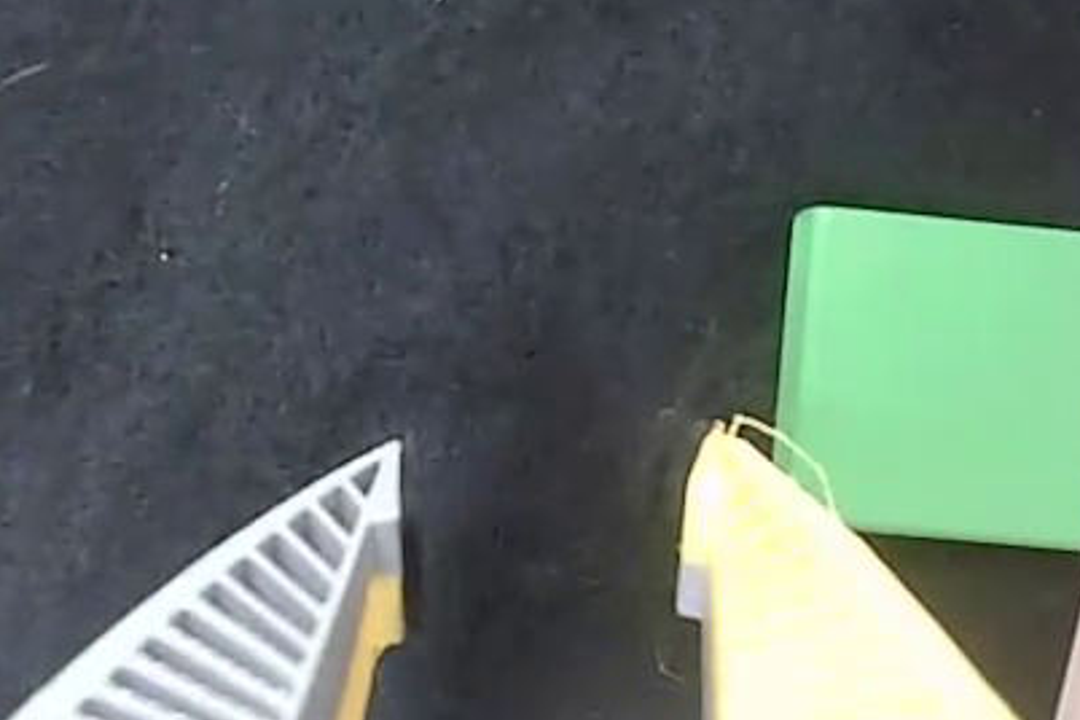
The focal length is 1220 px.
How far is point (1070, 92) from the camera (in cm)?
14.0
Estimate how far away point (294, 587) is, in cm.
10.5
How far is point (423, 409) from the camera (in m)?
0.138
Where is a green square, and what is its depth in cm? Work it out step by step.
Pixel: (957, 372)
Endpoints: (931, 535), (960, 222)
Size in the image = √((960 - 931)² + (535 - 222)²) = 314 px
True size ≈ 3.4 cm
Depth = focal length · true size / size in the image = 1220 · 3.4 / 314 = 13.2 cm
